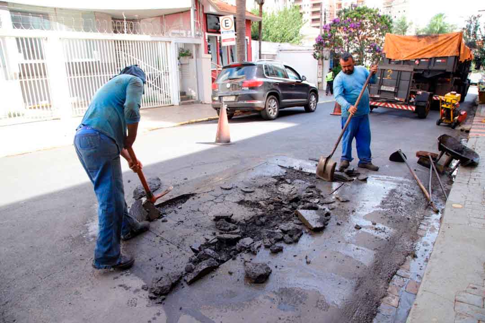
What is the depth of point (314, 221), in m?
3.967
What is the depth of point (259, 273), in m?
2.977
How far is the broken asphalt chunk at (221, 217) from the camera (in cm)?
406.6
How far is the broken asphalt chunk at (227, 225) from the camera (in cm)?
386.1
